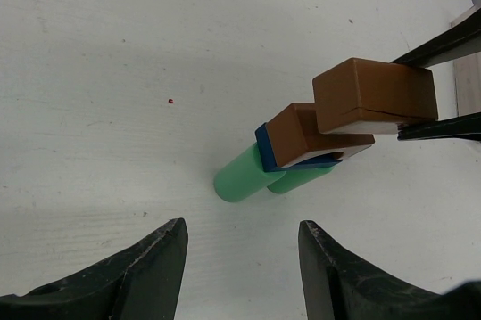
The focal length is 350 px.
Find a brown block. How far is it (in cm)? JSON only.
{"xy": [362, 95], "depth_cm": 15.8}
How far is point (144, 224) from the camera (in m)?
0.24
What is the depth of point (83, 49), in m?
0.25
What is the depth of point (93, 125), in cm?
24.1
